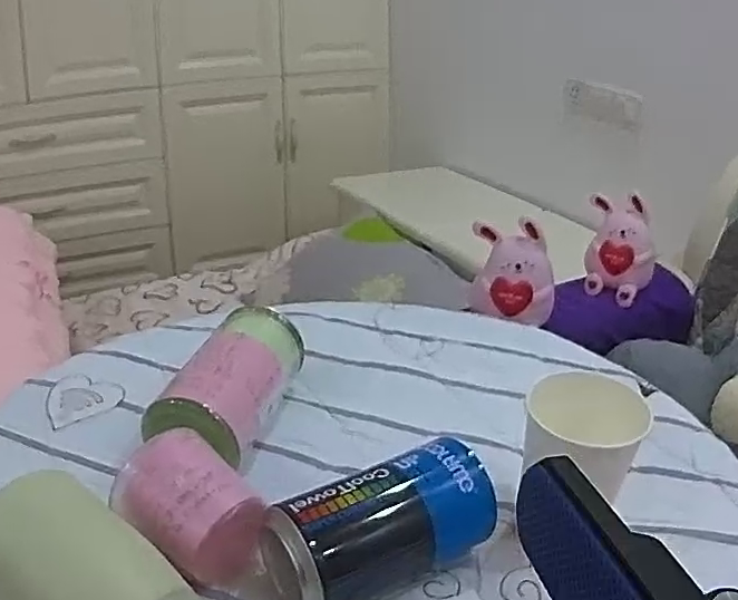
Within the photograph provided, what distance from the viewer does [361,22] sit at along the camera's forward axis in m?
2.117

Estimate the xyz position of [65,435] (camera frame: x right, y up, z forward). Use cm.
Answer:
(-20.6, -9.6, 43.4)

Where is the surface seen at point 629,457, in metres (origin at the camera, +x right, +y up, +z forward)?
(0.138, -0.081, 0.334)

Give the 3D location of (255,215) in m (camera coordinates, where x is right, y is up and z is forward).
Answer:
(-0.362, 0.271, 2.180)

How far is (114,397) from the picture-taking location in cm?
48.2

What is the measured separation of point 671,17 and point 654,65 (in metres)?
0.113

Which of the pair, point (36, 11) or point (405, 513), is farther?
point (36, 11)

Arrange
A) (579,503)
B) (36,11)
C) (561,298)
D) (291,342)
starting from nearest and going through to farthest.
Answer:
(579,503) → (291,342) → (561,298) → (36,11)

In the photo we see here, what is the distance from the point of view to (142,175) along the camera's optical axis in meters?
1.954

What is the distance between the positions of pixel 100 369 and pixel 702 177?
1209 mm

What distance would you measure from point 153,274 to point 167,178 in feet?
1.021

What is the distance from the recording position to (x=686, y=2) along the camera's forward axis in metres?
1.186

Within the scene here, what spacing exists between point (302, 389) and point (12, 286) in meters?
0.809

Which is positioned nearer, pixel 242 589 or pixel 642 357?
pixel 242 589

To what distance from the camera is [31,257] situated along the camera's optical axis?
1.277 metres

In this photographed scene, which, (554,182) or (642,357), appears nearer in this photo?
(642,357)

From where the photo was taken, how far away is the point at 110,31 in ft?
5.754

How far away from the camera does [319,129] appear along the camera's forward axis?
2183mm

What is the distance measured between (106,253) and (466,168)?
111.3 cm

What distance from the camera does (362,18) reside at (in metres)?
2.113

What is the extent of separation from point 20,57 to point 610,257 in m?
1.600

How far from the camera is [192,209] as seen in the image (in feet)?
6.794

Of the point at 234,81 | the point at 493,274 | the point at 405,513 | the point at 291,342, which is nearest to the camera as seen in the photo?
the point at 405,513
